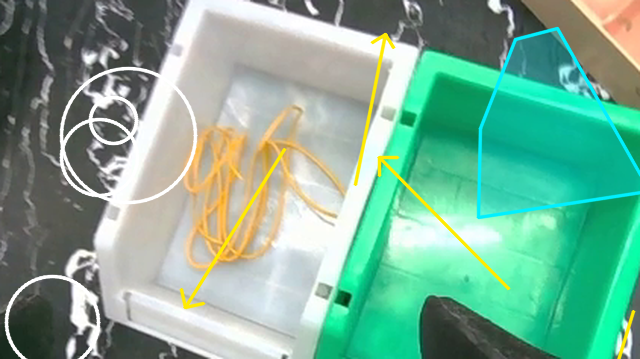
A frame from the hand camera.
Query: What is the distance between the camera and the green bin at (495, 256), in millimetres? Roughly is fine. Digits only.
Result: 366
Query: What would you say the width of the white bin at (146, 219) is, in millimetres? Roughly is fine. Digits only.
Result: 118
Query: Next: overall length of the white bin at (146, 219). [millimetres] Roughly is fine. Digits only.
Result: 182
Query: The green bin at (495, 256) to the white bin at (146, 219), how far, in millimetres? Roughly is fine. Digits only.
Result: 194
